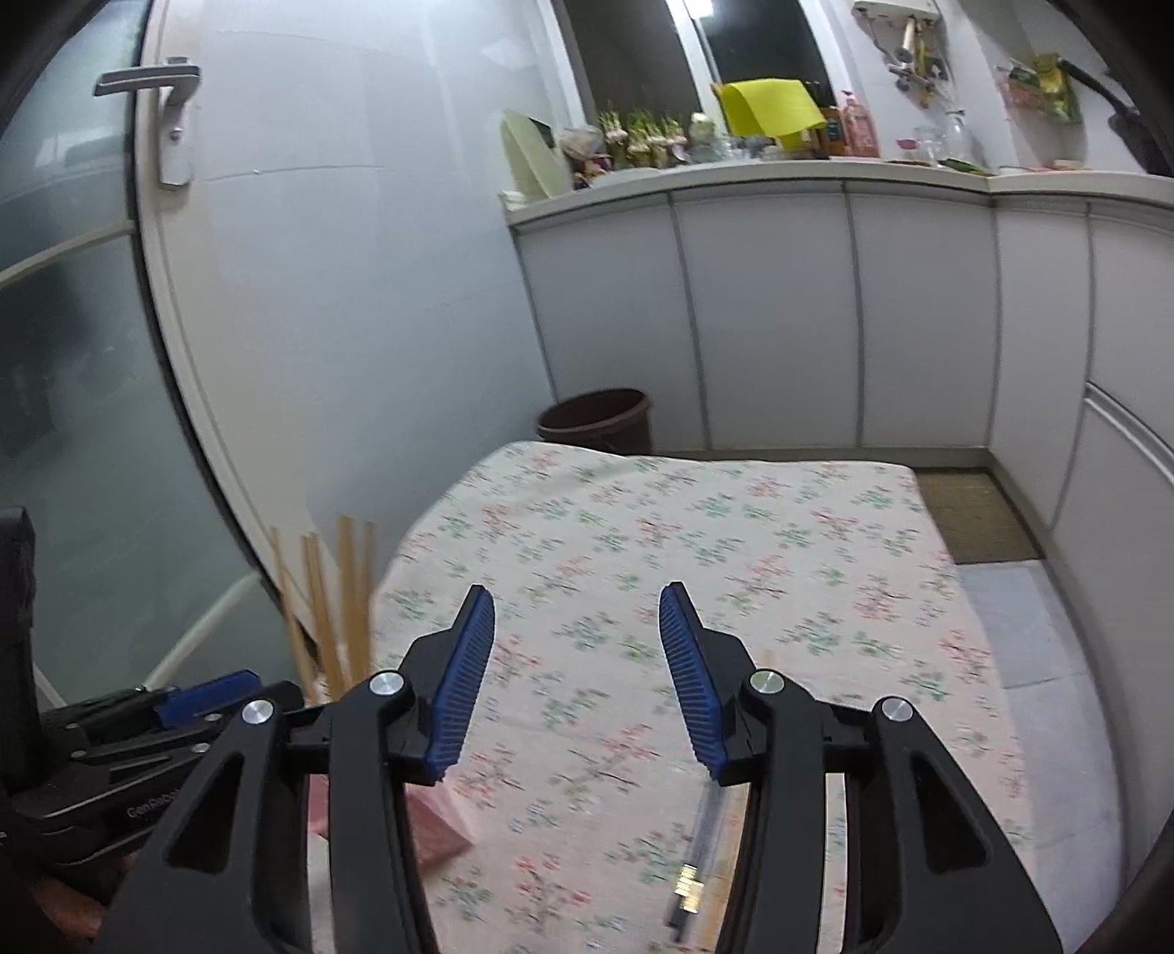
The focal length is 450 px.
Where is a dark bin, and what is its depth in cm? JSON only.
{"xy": [605, 425], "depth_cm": 86.8}
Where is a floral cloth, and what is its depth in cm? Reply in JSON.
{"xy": [825, 564], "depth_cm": 39.2}
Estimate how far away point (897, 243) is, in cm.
70.2
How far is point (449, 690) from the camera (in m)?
0.077
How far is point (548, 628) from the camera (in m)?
0.411
